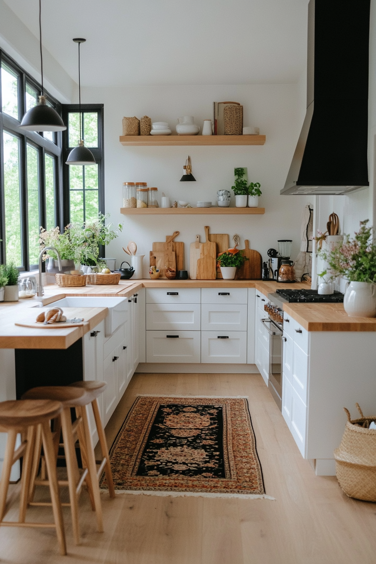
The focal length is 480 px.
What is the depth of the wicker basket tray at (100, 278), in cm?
450.0
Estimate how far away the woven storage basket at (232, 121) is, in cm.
496.1
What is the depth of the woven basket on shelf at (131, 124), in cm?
498.8
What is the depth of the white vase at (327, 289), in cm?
359.0
